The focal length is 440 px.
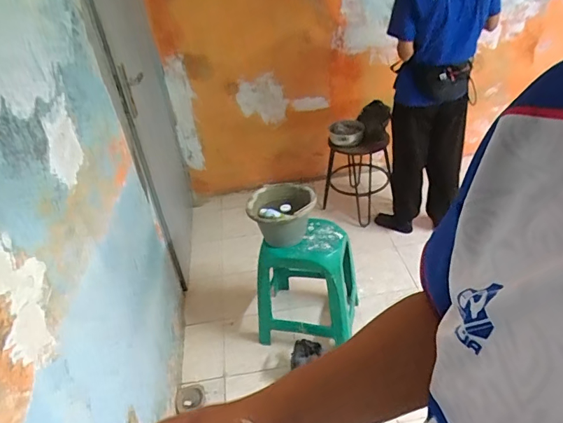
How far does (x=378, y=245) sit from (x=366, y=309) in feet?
1.108

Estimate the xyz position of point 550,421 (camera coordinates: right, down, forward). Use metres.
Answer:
(0.118, 0.092, 0.194)

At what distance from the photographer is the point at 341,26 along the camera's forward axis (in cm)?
227.5

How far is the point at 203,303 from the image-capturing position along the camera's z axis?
2115 millimetres

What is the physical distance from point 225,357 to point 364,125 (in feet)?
4.577

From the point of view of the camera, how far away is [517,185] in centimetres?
25.8

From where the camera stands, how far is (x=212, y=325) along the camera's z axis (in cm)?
201.3

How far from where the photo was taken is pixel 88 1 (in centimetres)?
125.9

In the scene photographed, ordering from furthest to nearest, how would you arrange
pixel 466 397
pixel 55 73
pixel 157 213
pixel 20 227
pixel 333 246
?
1. pixel 157 213
2. pixel 333 246
3. pixel 55 73
4. pixel 20 227
5. pixel 466 397

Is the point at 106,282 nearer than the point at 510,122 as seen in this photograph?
No

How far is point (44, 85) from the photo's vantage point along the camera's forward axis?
104.5cm

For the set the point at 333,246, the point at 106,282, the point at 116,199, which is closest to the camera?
the point at 106,282

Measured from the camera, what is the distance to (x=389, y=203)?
2.546 metres

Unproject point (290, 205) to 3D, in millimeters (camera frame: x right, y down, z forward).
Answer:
(34, -22, 1663)

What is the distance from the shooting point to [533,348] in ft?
0.675

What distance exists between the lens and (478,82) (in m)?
2.608

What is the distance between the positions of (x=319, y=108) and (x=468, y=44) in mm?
1165

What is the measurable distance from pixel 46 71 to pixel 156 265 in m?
0.964

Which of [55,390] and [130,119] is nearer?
[55,390]

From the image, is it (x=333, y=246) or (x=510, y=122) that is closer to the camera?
(x=510, y=122)

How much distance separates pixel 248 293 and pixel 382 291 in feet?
2.191

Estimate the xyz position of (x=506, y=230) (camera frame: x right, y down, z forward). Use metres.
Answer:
(0.131, 0.011, 0.255)

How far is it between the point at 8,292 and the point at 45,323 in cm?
13.2
